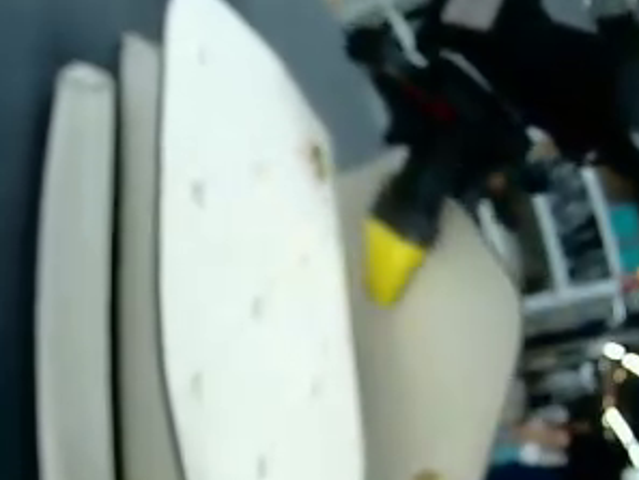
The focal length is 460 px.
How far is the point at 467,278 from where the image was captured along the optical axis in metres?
0.20

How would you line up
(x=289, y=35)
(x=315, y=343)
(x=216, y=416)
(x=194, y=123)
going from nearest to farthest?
(x=216, y=416) < (x=194, y=123) < (x=315, y=343) < (x=289, y=35)

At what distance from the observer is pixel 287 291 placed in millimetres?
161

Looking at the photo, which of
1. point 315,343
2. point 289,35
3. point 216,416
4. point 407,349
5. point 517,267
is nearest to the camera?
point 216,416

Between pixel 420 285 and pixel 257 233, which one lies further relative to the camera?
pixel 420 285

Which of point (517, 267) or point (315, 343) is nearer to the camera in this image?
point (315, 343)

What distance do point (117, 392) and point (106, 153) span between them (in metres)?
0.09

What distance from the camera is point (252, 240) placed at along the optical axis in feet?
0.49

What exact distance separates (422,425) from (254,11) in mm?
323

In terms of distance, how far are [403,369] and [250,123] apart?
127mm

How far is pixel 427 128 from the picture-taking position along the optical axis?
201 millimetres

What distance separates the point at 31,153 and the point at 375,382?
0.585ft

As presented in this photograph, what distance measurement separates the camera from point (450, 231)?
0.681 feet

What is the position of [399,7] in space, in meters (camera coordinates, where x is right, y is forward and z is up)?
(0.747, 3.392, 1.914)

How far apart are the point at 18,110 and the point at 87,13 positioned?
0.07 meters

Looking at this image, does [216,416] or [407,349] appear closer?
[216,416]

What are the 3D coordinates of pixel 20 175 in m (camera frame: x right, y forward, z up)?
(-0.090, 0.121, 0.025)

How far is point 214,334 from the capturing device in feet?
0.38

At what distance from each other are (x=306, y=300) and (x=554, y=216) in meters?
2.69

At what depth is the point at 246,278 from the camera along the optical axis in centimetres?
13.9

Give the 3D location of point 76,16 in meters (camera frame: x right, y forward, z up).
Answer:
(-0.096, 0.166, 0.106)

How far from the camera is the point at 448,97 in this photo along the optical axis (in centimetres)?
17.1

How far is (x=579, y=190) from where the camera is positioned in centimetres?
237.1
